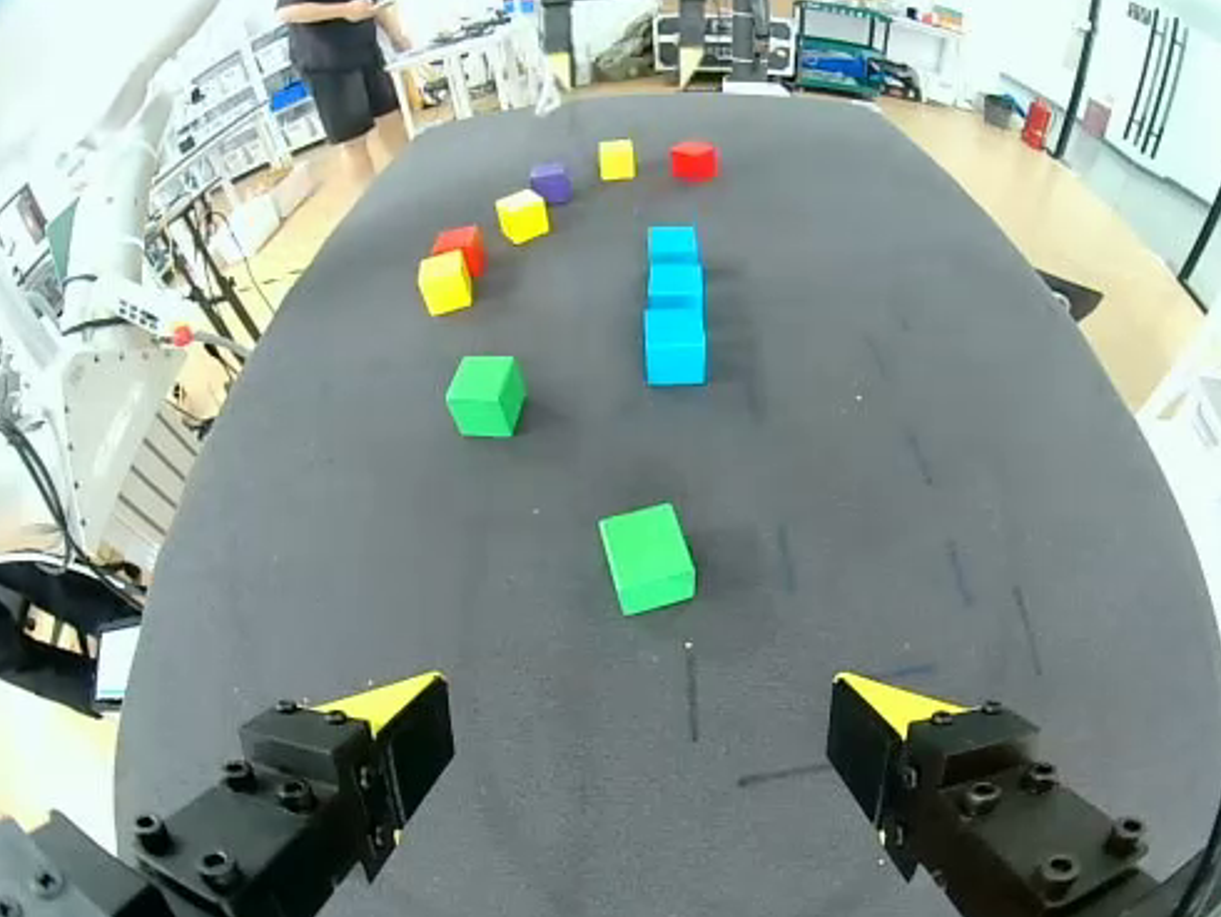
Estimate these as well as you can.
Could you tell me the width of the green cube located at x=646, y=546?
~0.029 m
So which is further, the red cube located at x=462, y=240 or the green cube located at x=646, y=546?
The red cube
